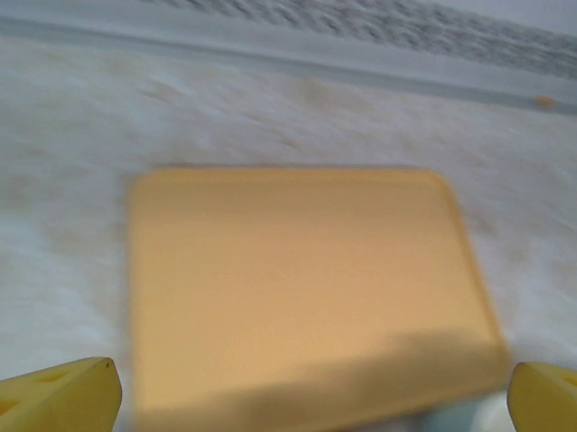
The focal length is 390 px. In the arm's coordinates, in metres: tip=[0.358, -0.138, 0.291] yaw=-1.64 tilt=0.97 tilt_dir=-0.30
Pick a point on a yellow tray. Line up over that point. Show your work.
Yellow tray: at (310, 303)
Spot straight below the gripper: (209, 419)
Error right in the picture ≈ 0.087 m
Error up in the picture ≈ 0.109 m
Picture right, in the arm's axes = (cos(yaw), sin(yaw)) = (cos(-1.64), sin(-1.64)) = (-0.069, -0.998)
Picture up, in the arm's axes = (-sin(yaw), cos(yaw)) = (0.998, -0.069)
Move = error right × picture right + error up × picture up = 0.087 × (-0.069, -0.998) + 0.109 × (0.998, -0.069) = (0.103, -0.094) m
New position = tip + move = (0.358, -0.138) + (0.103, -0.094) = (0.461, -0.232) m
Distance to move = √(0.103² + (-0.094)²) = 0.139 m
Already lined up (within 0.02 m)? 0.139 ≥ 0.02, so no
